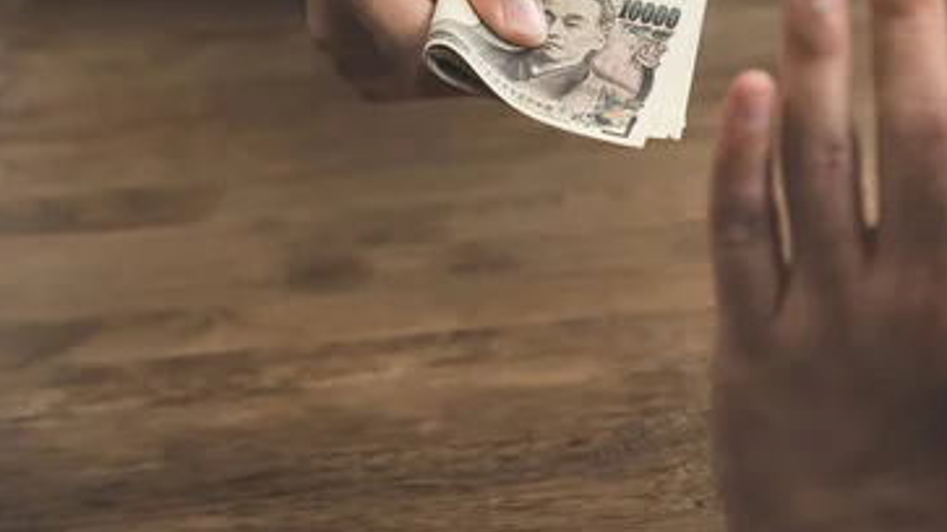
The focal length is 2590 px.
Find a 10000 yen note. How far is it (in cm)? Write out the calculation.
Pixel: (583, 53)
Edges: (426, 48), (697, 53)
Apparent size = √((697 - 426)² + (53 - 48)²) = 271 px
Physical size ≈ 9.5 cm
Depth = focal length · physical size / apparent size = 2590 · 9.5 / 271 = 90.8 cm
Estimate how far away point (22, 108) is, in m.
1.201
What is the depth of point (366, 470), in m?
0.913
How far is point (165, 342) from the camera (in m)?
0.997
